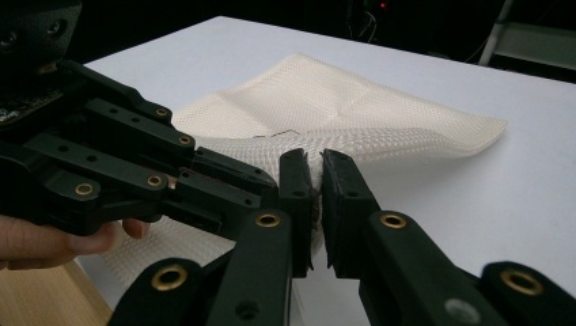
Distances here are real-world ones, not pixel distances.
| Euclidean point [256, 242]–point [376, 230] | 2.8 cm |
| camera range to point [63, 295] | 20.6 cm |
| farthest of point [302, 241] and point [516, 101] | point [516, 101] |
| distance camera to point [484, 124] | 31.1 cm |
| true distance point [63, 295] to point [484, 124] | 40.5 cm |
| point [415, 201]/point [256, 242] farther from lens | point [415, 201] |
